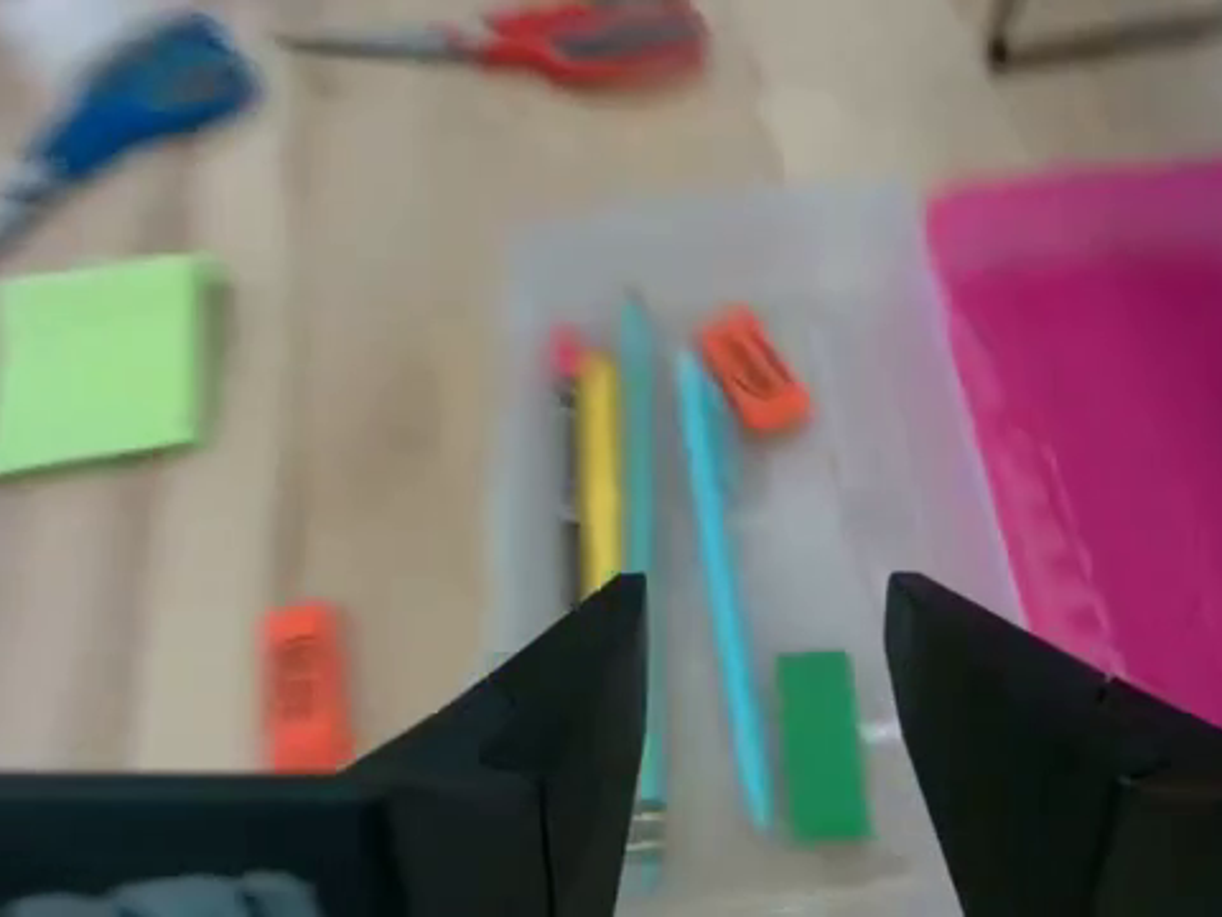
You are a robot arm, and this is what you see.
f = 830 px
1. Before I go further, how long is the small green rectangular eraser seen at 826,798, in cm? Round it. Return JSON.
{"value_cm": 5}
